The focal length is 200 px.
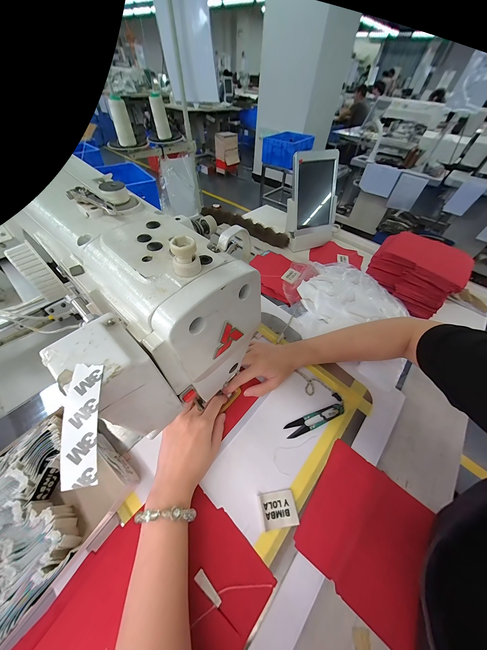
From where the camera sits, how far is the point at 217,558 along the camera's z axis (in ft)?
0.781

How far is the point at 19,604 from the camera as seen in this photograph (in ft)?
0.634

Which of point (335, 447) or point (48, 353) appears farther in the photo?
point (335, 447)

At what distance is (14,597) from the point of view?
0.643 feet

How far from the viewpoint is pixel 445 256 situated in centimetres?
51.0

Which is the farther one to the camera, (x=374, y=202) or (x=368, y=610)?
(x=374, y=202)

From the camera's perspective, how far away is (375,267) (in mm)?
508

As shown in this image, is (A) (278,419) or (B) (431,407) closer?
(A) (278,419)

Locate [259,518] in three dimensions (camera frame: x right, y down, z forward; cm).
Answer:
(2.0, 24.7, 26.2)

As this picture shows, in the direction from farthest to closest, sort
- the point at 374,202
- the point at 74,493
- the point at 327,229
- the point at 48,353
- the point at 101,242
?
the point at 374,202
the point at 327,229
the point at 74,493
the point at 101,242
the point at 48,353

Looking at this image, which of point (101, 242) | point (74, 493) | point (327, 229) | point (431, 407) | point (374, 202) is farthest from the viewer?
point (374, 202)

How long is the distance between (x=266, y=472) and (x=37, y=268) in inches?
15.03

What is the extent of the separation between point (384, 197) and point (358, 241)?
197.8 centimetres

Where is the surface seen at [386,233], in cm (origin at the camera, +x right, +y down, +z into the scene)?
(140.2, -89.7, 201.1)

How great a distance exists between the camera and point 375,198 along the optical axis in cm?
211.0

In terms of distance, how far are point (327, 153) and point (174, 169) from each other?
550 mm

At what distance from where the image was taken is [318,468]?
29.5cm

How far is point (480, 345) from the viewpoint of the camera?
0.258 meters

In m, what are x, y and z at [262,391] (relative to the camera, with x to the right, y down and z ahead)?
(0.031, 0.109, 0.337)

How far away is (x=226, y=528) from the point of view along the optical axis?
0.254m

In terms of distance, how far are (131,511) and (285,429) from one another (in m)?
0.230

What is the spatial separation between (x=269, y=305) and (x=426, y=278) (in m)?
0.350

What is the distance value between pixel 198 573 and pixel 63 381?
0.279 m
